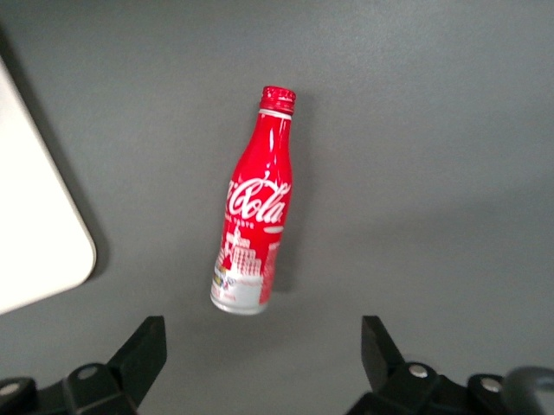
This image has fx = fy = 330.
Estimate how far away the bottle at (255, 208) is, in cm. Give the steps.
Physical size ≈ 18.5 cm
Edges: (235, 313), (280, 88)
Size in pixels = sqrt((280 - 235)^2 + (313 - 88)^2) = 229 px
Depth = focal length * physical size / size in pixels = 330 * 18.5 / 229 = 26.7 cm
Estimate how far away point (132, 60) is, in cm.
28.7
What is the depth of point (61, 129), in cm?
30.0
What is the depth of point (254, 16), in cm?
27.9
